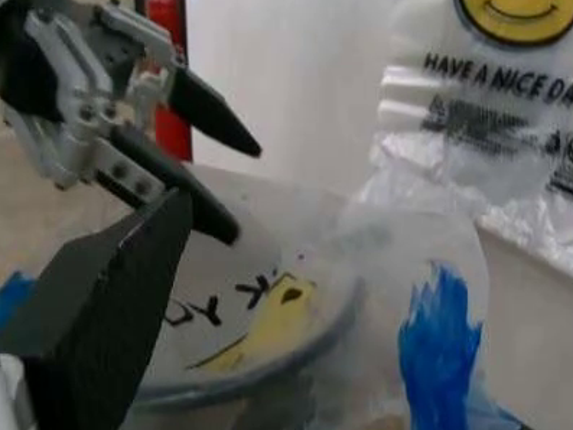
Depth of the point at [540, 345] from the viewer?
0.493 m.
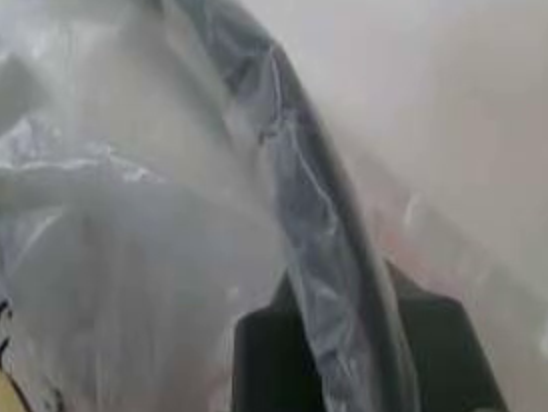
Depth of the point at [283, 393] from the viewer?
0.104 m.
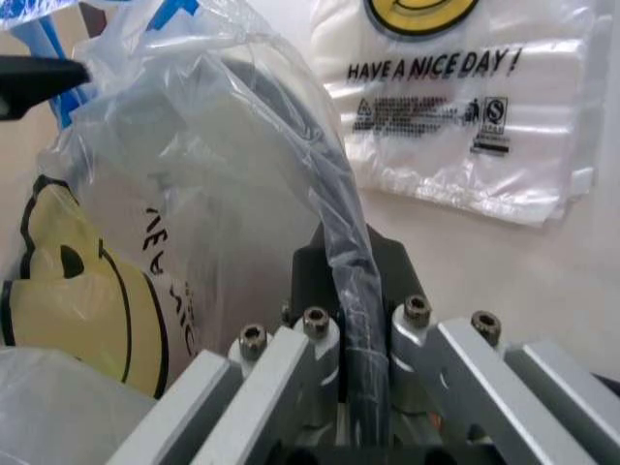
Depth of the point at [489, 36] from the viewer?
0.318 m.
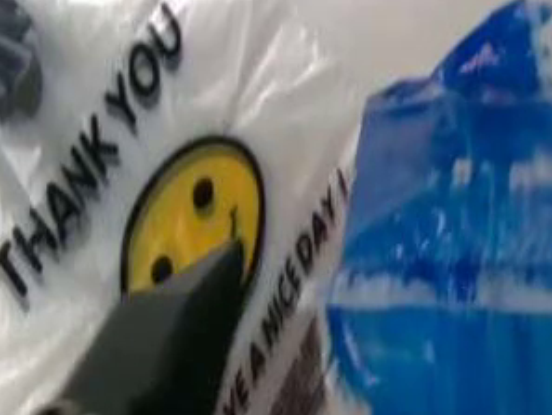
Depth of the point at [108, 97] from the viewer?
0.432 m.
